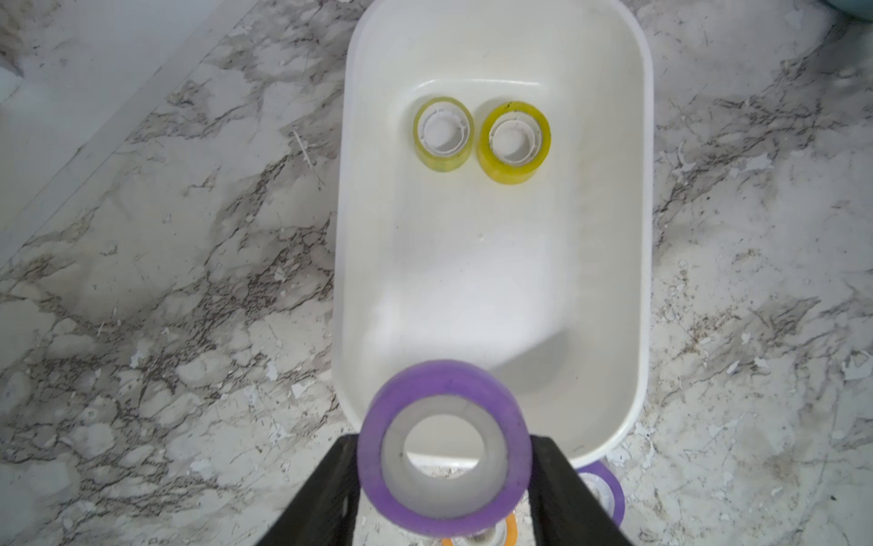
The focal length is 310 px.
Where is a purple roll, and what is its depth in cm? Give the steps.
Position in the image: (438, 507)
Edge pixels: (358, 448), (531, 448)
Span in pixels = 531 − 358 = 173 px
Actual span ≈ 4.7 cm
Distance = focal length × actual span ÷ span in pixels = 310 × 4.7 ÷ 173 = 8.4 cm
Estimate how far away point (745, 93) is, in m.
0.225
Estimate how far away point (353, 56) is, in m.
0.164
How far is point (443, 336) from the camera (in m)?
0.218
